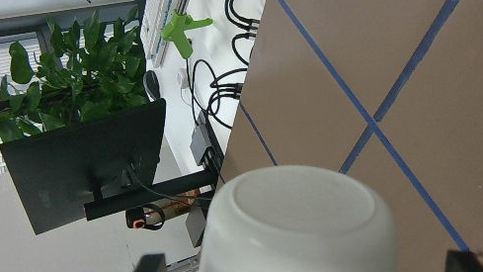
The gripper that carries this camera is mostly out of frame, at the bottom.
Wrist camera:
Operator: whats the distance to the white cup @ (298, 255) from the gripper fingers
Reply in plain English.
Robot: The distance separating the white cup @ (298, 255) from the fingertips is 40 mm.
